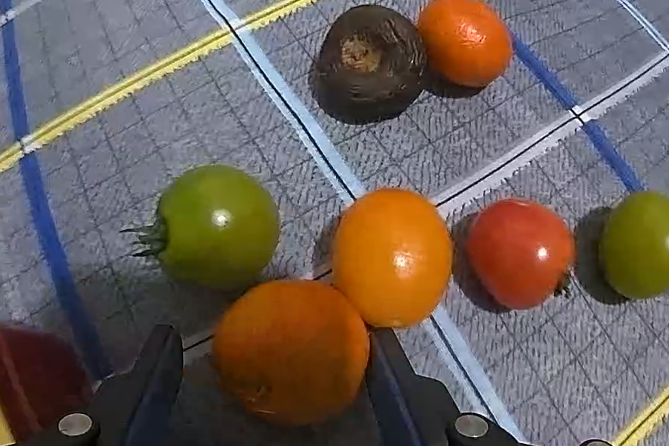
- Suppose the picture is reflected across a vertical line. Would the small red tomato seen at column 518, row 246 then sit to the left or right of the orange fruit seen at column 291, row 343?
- Left
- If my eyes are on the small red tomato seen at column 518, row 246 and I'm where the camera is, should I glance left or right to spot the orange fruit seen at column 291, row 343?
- Left
